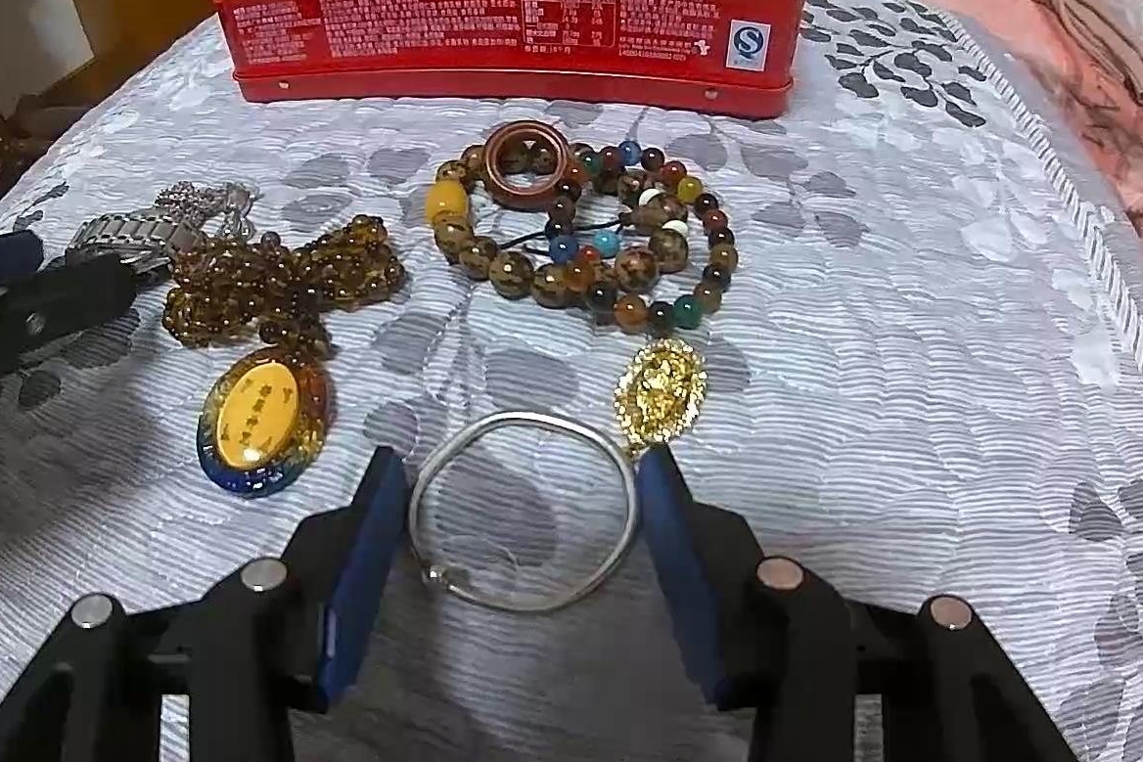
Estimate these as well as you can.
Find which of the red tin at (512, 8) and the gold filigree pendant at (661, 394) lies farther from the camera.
red tin

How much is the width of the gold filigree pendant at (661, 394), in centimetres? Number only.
2.3

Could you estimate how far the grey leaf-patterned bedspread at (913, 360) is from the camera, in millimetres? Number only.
136

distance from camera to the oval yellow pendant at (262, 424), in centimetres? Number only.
12.8

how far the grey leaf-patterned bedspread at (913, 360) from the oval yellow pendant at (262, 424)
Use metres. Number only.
0.164

